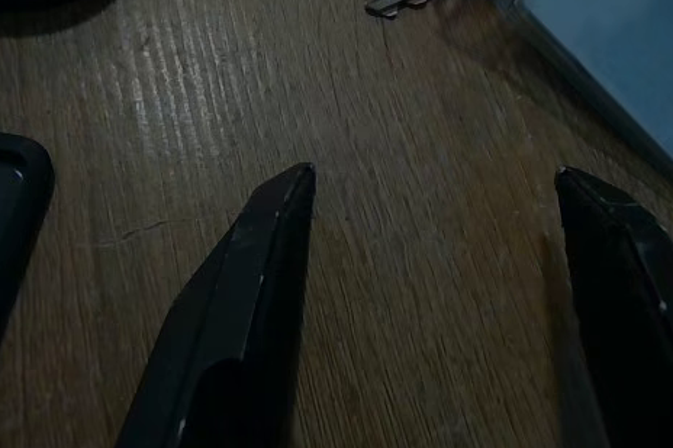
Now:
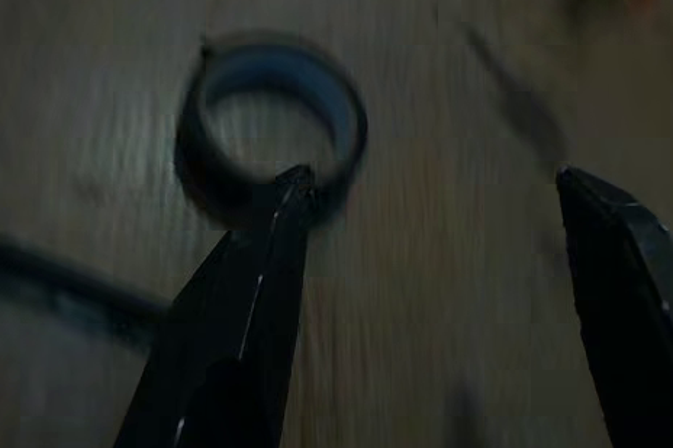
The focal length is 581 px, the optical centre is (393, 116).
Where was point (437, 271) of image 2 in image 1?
[256, 28]
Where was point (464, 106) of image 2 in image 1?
out of view
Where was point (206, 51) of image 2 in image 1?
out of view
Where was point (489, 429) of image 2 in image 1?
[333, 186]
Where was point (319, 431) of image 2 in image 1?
[101, 221]
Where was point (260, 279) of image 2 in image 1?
on the gripper
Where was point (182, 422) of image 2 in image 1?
on the gripper
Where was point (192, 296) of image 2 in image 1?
on the gripper
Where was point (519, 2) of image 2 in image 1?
out of view
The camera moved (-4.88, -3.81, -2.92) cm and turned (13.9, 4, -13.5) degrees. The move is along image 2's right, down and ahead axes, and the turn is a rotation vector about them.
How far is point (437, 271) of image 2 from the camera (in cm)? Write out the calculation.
In image 1: (256, 28)
Lens distortion: small
Without the rotation = (256, 28) rotated by (-13.9, -4, 13.5) degrees = (223, 134)
Disparity in x = 223 − 437 = -214 px
Pixels from centre = 223 − 393 = -170 px
Depth = (focal length × move right − pixels from centre × move ahead) ÷ disparity = (581 × (-4.88) − (-170) × (-2.92)) ÷ (-214) = (-2835.28 − 496.4) ÷ (-214) = -3331.68 ÷ (-214) = 15.6 cm
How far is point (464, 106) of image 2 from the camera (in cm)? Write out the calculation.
In image 1: out of view, so can't triangulate
Depth ≈ 19.5 cm
